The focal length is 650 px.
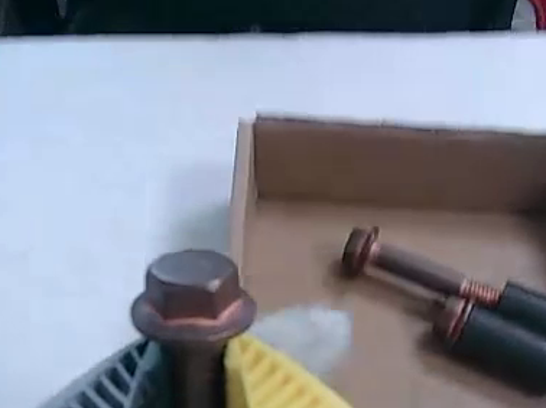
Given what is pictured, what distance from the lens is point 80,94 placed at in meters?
0.360

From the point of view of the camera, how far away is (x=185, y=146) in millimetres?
327

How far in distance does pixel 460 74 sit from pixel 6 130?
0.810 feet

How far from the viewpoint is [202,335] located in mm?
111

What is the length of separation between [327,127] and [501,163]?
0.077 meters

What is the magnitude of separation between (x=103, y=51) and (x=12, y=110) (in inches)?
2.80

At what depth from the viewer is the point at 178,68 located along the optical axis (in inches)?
14.85

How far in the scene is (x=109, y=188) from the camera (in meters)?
0.304

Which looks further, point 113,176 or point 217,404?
point 113,176

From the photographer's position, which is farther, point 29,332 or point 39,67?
point 39,67

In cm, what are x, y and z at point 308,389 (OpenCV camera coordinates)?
(0.6, 3.0, 10.6)

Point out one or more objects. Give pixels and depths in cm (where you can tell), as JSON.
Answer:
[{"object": "cardboard box", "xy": [252, 195]}, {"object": "copper bolt", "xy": [192, 313], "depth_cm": 11.2}]

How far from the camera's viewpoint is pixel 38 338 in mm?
243

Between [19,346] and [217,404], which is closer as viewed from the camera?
[217,404]

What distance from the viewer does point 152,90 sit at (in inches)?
14.27

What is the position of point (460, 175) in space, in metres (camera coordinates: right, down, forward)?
(0.082, -0.013, 0.298)

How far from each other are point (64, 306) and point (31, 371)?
30 mm

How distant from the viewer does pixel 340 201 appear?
1.026 feet
